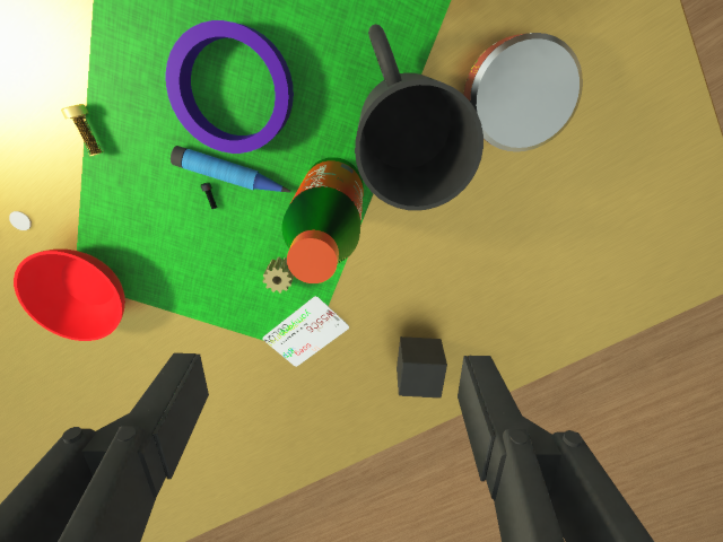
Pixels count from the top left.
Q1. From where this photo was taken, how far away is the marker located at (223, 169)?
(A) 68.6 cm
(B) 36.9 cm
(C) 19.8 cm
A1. (B)

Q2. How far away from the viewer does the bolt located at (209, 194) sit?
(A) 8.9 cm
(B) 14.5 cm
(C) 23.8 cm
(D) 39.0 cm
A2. (D)

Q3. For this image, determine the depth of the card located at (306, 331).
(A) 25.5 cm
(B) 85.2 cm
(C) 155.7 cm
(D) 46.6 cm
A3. (D)

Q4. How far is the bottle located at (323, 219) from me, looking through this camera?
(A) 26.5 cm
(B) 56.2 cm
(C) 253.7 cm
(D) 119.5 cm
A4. (A)

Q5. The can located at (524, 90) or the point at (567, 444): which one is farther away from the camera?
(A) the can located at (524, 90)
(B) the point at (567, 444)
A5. (A)

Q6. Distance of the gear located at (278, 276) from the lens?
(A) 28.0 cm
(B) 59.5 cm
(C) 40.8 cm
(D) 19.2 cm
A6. (C)

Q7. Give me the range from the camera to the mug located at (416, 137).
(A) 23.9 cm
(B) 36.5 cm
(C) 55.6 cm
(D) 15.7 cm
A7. (B)

